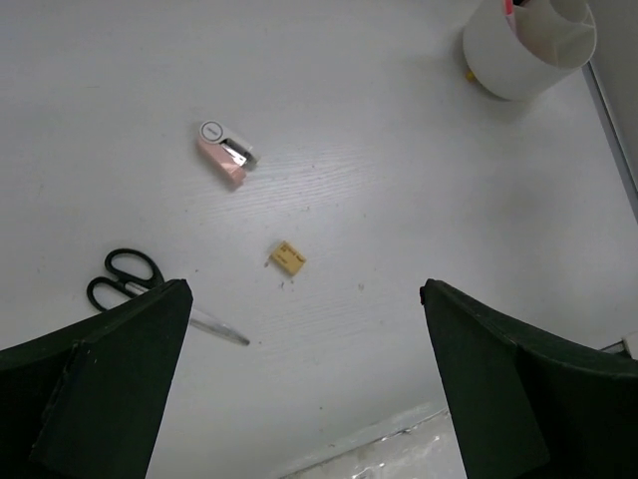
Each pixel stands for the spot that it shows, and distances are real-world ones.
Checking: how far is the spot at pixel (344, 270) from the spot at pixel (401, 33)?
33.9 cm.
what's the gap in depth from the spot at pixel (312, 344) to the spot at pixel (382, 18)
11.2 cm.
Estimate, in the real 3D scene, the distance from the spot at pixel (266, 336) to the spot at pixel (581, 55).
51.6 cm.
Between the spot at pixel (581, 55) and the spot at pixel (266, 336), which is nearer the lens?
The spot at pixel (266, 336).
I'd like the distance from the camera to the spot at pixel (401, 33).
52.6 cm.
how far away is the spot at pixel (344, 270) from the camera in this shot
43.6 cm.
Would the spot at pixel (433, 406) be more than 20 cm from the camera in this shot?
Yes.
